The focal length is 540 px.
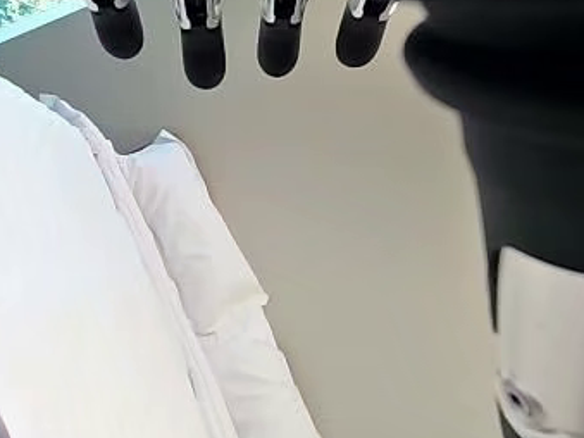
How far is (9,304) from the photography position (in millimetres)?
571

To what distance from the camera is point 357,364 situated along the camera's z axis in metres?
1.487

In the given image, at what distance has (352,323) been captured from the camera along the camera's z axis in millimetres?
1487

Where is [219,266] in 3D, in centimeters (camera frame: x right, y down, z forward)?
(-18.4, 11.8, 135.9)

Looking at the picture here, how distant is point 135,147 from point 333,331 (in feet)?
2.384

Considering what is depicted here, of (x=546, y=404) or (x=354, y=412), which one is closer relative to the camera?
(x=546, y=404)

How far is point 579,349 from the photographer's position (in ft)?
0.284

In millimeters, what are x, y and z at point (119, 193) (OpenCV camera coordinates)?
(-371, -55, 1143)

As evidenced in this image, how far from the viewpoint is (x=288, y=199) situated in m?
1.468

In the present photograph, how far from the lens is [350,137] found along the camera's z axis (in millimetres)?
1497

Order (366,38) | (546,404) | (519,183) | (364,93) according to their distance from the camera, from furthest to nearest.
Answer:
(364,93) → (366,38) → (546,404) → (519,183)

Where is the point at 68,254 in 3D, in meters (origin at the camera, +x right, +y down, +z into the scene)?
(-0.324, 0.050, 0.773)

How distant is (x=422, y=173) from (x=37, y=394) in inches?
47.00

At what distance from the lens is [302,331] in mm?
1465

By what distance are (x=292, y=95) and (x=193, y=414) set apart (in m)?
0.847

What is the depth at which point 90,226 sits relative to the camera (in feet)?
2.991

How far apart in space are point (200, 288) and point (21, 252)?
703 mm

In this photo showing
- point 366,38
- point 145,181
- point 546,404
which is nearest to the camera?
point 546,404

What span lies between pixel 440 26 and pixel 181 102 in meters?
1.432

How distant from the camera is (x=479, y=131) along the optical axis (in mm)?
71

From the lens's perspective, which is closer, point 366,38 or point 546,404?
point 546,404

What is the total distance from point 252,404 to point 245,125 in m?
0.714

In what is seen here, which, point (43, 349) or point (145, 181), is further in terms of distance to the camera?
point (145, 181)
